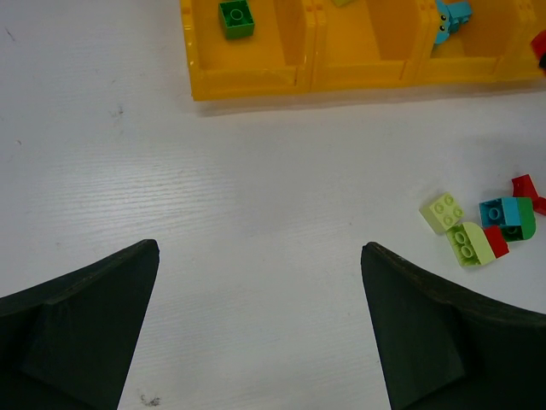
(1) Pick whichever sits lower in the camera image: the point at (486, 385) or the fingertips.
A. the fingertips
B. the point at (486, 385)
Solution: B
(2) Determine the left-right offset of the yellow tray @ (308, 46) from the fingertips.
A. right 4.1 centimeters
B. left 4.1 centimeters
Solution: A
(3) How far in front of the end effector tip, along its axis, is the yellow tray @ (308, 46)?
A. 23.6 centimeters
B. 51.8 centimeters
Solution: A
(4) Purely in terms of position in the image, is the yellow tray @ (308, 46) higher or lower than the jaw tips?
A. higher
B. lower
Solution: A
